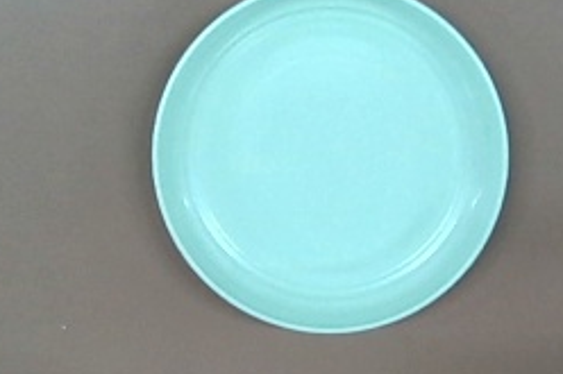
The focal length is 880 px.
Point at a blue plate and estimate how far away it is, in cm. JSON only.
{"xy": [332, 155], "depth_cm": 50.7}
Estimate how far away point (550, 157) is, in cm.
51.3
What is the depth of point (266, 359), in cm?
54.6
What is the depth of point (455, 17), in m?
0.49
